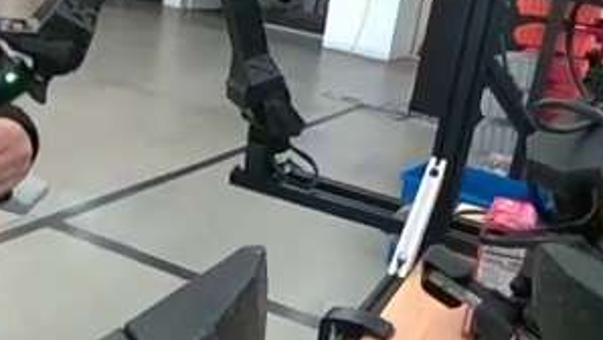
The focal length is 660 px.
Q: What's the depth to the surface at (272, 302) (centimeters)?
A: Its depth is about 226.9 cm.
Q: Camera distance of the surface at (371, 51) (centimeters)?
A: Depth: 561.4 cm.
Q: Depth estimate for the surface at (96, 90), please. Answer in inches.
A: It's 178.5 in away.
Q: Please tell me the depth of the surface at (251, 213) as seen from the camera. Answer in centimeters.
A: Looks like 299.4 cm.
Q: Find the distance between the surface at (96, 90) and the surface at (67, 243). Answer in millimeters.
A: 2305 mm
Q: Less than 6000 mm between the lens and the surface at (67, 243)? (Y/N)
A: Y
